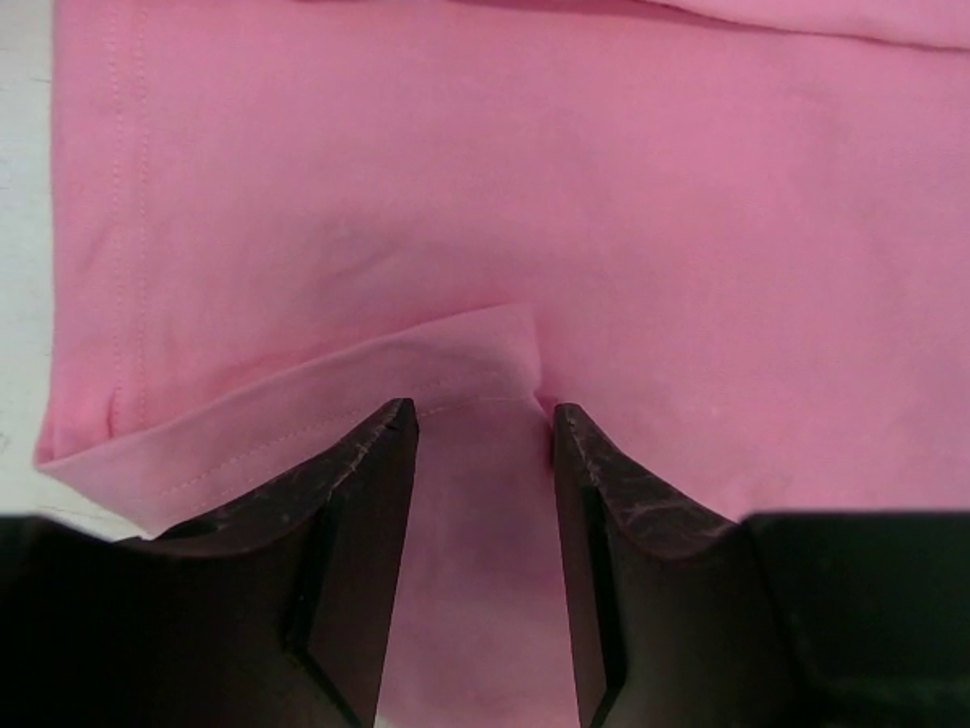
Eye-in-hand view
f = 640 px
[INFO] fingers to the pink cloth at column 482, row 203 forward along the gripper's pointing direction: 1.7 in
